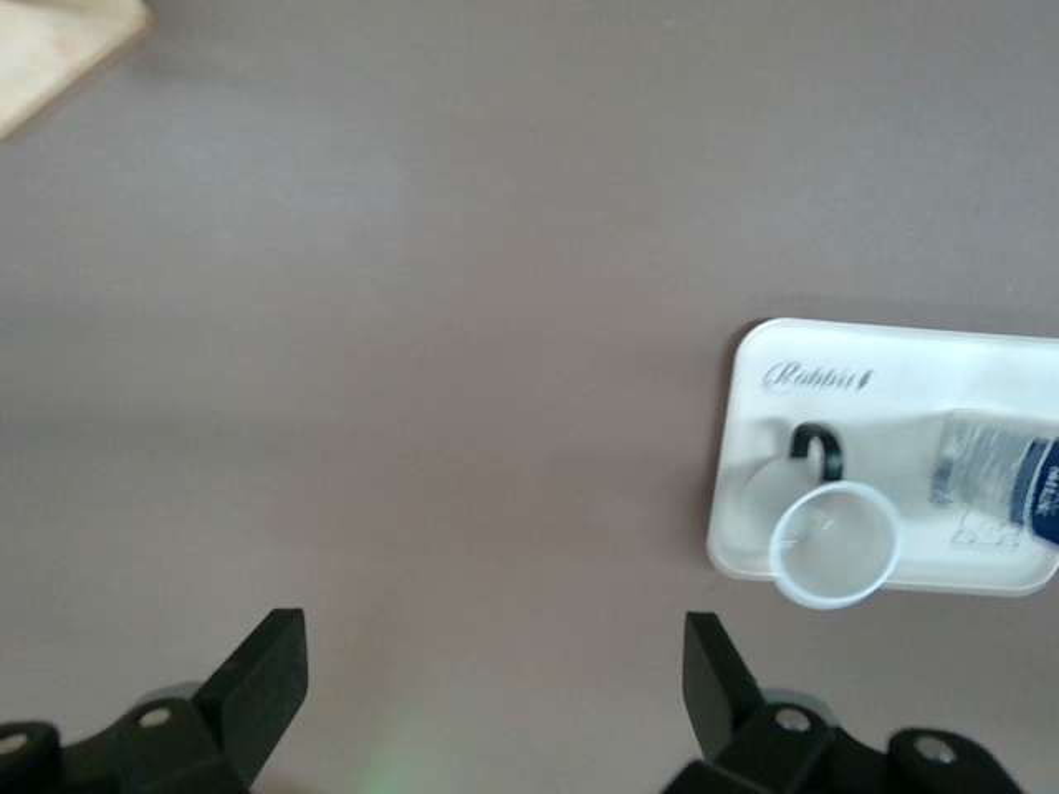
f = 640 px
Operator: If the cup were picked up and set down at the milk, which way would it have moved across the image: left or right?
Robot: Right.
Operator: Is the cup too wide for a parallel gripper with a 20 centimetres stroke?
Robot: No.
